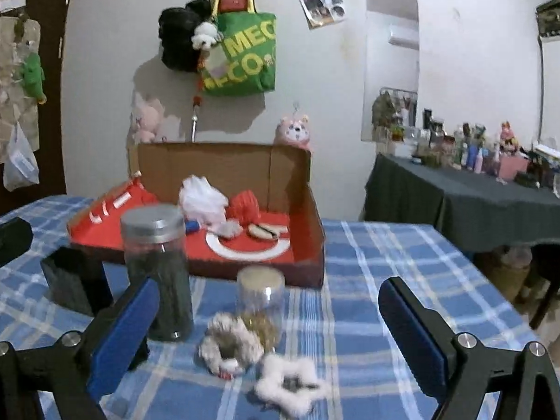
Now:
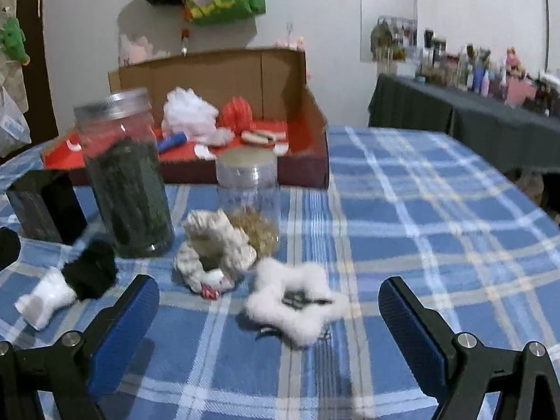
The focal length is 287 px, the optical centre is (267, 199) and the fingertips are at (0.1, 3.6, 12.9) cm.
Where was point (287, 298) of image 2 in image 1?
[285, 383]
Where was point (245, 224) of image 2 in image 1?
[256, 326]
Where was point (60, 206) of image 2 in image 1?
[88, 277]
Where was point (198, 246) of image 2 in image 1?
[219, 340]
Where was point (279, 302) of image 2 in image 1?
[279, 385]
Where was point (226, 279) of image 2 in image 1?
[240, 367]
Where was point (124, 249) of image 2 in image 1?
[154, 333]
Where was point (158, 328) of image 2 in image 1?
[185, 398]
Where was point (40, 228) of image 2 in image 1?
[72, 301]
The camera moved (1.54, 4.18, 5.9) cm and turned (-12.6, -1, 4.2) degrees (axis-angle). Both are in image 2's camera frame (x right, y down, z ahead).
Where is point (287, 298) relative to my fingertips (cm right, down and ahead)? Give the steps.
Match in image 1: (285, 383)
Lens distortion: too large to triangulate
Estimated depth ≈ 17.1 cm
Right of the camera ≈ 1.3 cm
Down from the camera ≈ 6.2 cm
From the fingertips = (right, down, depth) - fingertips = (1.3, 6.2, 17.1) - (0.1, 3.6, 12.9) = (1.2, 2.6, 4.2) cm
Between the fingers? no
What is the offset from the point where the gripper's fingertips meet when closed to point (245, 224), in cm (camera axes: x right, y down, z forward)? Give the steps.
Match in image 1: (256, 326)
Lens distortion: too large to triangulate
Estimated depth ≈ 18.7 cm
Right of the camera = (x - centre x) · depth / focal length = (245 - 267) · 18.7 / 287 = -1.4 cm
Down from the camera = (y - centre y) · depth / focal length = (224 - 199) · 18.7 / 287 = 1.6 cm
From the fingertips = (right, down, depth) - fingertips = (-1.4, 1.6, 18.7) - (0.1, 3.6, 12.9) = (-1.5, -2.0, 5.8) cm
Between the fingers? no
